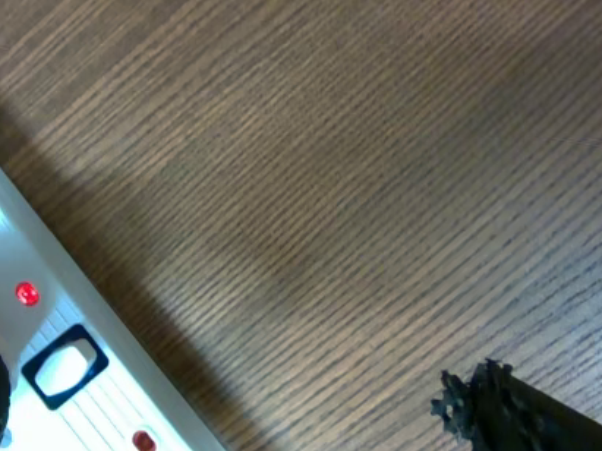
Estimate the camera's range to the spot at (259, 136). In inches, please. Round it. 6 inches
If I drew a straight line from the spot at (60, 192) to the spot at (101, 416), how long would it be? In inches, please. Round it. 3 inches
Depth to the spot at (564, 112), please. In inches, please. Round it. 6 inches
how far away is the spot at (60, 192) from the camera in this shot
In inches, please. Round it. 6 inches
